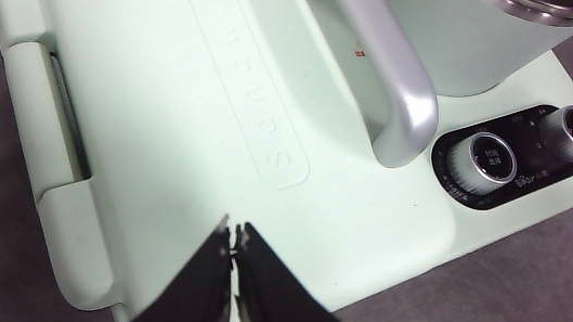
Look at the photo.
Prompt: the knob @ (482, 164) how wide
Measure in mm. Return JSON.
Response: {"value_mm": 38}

